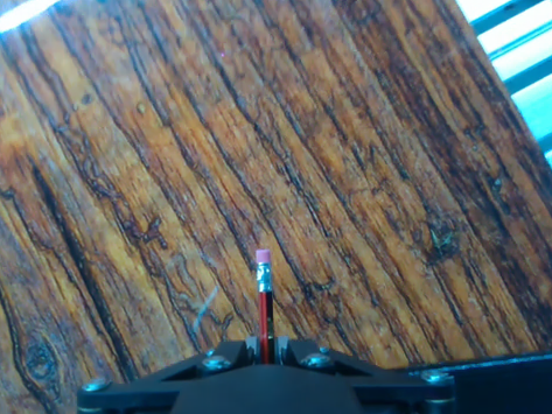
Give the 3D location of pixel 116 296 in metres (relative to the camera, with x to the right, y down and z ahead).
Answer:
(-0.094, 0.053, 0.311)

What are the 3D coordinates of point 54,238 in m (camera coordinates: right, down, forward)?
(-0.131, 0.019, 0.313)

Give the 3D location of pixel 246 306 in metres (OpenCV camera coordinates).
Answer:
(-0.017, 0.058, 0.308)

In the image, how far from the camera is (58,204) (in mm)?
313

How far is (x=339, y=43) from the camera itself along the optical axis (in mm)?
307

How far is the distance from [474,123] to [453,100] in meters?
0.018

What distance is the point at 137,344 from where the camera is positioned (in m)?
0.311

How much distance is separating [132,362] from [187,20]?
0.667 ft

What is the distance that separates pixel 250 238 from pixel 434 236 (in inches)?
4.20

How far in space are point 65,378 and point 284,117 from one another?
0.200 meters

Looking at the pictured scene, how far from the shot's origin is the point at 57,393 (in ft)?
1.026

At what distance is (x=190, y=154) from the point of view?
1.016 ft

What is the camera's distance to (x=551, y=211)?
0.302 meters

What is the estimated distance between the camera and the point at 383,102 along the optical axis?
1.004ft

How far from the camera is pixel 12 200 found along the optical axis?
0.314 m

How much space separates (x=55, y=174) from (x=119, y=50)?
82mm

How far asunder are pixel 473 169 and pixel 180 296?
7.29 inches

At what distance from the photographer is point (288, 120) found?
30.8 cm
